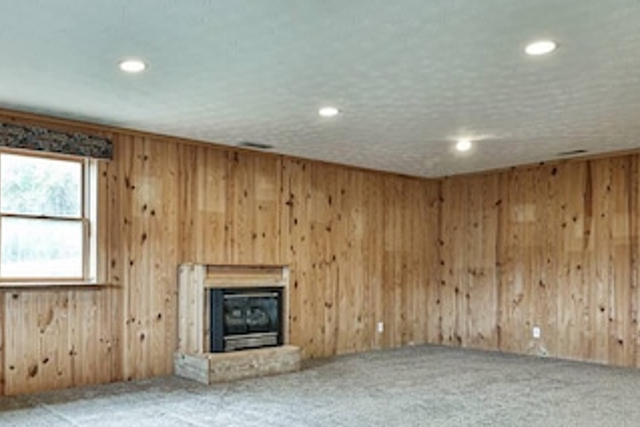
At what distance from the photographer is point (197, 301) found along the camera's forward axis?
5472 mm

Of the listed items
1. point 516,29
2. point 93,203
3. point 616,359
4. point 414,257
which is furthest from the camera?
point 414,257

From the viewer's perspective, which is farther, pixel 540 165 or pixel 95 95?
pixel 540 165

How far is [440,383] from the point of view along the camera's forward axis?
5.52m

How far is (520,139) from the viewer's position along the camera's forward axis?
6211mm

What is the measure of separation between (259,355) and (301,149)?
7.43 feet

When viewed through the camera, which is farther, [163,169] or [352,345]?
[352,345]

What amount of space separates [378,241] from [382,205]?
0.48 metres

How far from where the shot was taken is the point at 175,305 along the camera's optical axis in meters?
5.59

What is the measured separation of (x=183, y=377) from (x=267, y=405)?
1.32 m

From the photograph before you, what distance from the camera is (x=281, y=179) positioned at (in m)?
6.78

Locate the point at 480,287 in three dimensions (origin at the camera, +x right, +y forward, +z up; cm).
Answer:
(206, 818, -103)

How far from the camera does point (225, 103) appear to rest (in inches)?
180

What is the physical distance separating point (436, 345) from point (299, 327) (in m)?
2.39

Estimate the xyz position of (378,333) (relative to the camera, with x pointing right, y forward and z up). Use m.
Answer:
(0.72, 7.79, -1.60)

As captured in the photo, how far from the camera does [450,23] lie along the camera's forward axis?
3.29 meters

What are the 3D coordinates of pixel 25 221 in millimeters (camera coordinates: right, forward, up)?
(-2489, 4644, -65)

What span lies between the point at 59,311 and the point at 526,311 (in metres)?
5.65

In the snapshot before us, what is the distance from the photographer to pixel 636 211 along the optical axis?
22.9 ft

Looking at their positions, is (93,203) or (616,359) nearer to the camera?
(93,203)

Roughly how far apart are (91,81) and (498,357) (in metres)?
5.68

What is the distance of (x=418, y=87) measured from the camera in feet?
14.4

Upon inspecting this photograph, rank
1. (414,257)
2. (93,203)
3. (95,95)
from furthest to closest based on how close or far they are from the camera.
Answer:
(414,257)
(93,203)
(95,95)
